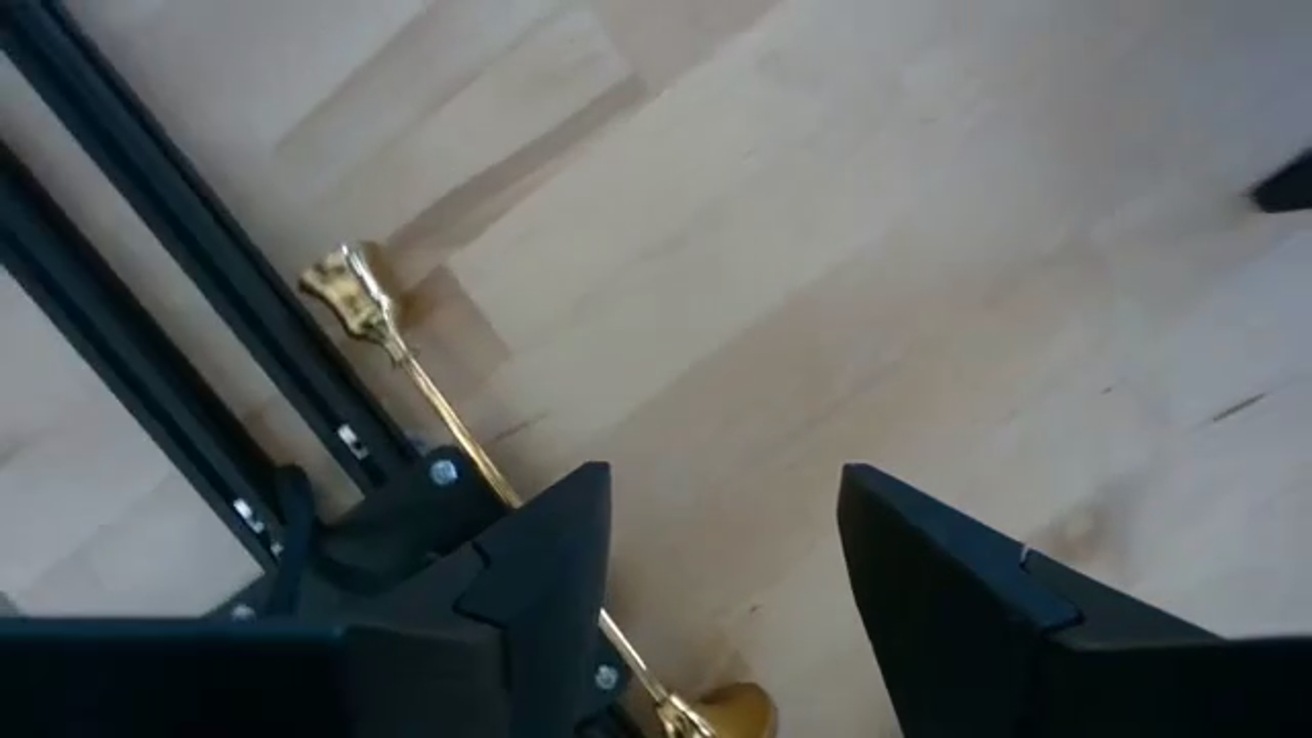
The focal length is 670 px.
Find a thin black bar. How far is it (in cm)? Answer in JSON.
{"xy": [107, 119], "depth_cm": 25.1}
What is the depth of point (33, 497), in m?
0.286
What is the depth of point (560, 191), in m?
0.261
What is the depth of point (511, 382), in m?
0.274
